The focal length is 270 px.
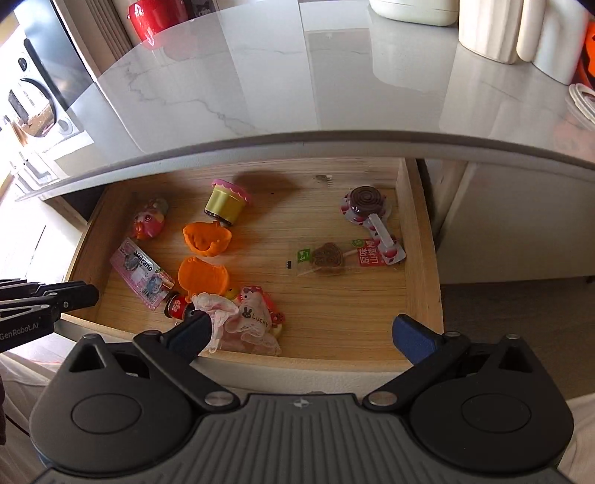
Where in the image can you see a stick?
(329, 257)

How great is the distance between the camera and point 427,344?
0.290 ft

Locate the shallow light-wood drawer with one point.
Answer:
(417, 238)

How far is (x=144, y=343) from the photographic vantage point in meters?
0.077

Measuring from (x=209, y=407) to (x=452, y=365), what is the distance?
2.63 inches

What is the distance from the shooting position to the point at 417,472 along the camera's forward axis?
3.5 cm

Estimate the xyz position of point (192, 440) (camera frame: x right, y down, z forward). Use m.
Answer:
(-0.021, 0.037, 0.043)

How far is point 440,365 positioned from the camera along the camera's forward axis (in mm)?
68

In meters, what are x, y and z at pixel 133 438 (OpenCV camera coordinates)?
(-0.033, 0.037, 0.039)

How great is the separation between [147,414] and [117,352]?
0.118 feet

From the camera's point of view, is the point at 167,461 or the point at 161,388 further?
the point at 161,388

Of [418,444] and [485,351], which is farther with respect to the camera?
[485,351]

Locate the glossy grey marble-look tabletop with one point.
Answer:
(335,93)

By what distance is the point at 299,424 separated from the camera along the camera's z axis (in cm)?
5.0

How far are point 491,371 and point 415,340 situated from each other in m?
0.040

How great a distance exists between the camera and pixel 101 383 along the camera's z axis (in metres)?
0.052

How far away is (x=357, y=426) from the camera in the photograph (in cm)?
4.9

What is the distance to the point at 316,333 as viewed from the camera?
25.8 centimetres

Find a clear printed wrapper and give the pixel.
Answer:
(366, 203)

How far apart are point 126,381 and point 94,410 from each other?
1.4 centimetres

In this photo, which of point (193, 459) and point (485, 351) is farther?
point (485, 351)
